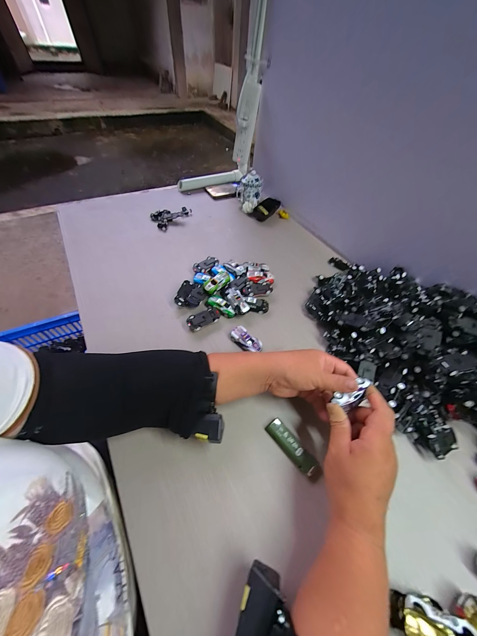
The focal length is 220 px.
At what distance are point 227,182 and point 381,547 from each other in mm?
908

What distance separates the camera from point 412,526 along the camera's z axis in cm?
29.1

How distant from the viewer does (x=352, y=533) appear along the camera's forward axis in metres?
0.209

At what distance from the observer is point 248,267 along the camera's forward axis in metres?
0.518

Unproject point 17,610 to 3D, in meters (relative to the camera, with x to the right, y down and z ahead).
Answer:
(-0.135, 0.178, 0.135)

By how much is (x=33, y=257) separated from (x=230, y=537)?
6.739ft

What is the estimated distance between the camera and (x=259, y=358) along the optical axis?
0.314 metres

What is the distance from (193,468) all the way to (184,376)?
125 mm

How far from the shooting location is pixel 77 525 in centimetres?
18.2

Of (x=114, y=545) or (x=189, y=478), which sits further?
(x=189, y=478)

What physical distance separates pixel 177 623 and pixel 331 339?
1.323ft

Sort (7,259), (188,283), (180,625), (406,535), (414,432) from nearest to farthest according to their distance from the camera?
(180,625) → (406,535) → (414,432) → (188,283) → (7,259)

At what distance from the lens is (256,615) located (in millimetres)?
200

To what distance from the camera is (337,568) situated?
201 mm

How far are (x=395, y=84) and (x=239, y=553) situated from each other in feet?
4.278

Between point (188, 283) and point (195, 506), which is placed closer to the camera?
point (195, 506)

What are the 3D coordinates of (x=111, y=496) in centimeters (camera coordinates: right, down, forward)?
(-16.6, 23.4, 29.0)

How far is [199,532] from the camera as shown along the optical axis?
26.5cm

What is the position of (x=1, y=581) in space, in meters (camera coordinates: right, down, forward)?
(-0.143, 0.159, 0.134)

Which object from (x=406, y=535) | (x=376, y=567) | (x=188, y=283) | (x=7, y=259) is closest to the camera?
(x=376, y=567)

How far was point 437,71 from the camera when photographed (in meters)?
0.716

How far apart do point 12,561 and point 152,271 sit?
1.512ft

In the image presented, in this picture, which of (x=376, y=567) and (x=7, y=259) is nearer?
(x=376, y=567)
